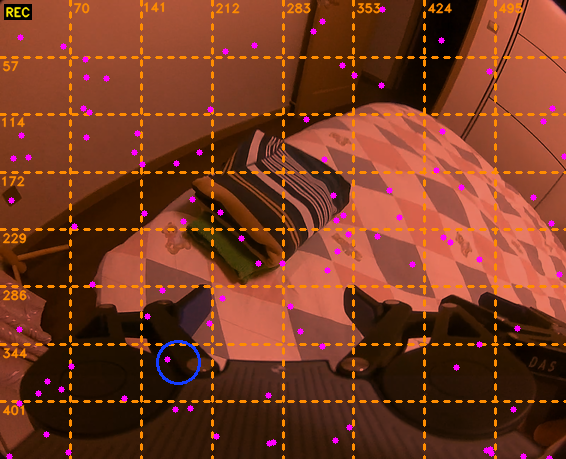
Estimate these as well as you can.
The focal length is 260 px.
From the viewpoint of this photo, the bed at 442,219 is 626 millimeters away.
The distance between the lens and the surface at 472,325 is 69 millimeters.
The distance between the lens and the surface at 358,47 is 1714 millimeters.
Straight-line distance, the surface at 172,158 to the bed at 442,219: 1397 millimeters.
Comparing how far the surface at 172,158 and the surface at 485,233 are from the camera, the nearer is the surface at 485,233.
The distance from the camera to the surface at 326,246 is 538 millimeters.
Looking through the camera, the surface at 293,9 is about 1219 millimeters away.
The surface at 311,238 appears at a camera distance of 545 millimeters.
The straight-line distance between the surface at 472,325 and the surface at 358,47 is 2291 millimeters.
